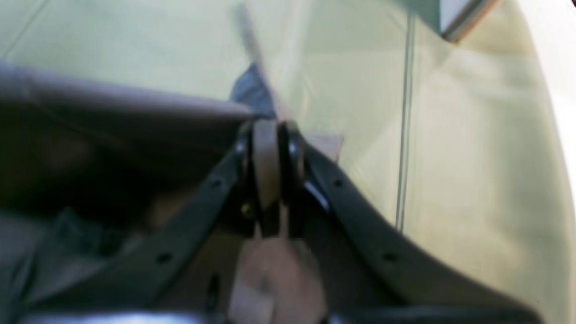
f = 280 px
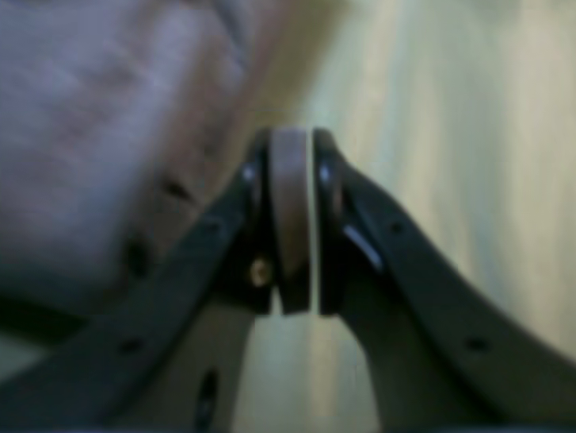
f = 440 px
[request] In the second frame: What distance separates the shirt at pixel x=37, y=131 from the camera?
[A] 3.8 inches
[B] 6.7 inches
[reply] [B] 6.7 inches
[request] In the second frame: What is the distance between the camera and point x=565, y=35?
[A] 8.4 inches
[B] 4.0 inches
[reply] [A] 8.4 inches
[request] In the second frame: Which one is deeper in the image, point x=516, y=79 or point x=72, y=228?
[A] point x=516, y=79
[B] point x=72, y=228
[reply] [A] point x=516, y=79
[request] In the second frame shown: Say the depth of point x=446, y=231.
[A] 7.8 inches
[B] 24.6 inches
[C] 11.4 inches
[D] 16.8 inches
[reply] [A] 7.8 inches
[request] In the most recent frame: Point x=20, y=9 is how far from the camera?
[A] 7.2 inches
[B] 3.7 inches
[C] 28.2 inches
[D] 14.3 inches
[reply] [A] 7.2 inches
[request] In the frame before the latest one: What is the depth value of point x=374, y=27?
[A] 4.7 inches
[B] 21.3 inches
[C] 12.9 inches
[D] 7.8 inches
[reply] [C] 12.9 inches
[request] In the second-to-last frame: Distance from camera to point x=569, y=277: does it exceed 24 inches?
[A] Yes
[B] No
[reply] [B] No
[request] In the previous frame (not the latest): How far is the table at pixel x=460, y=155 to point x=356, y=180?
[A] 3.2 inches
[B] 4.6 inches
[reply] [B] 4.6 inches
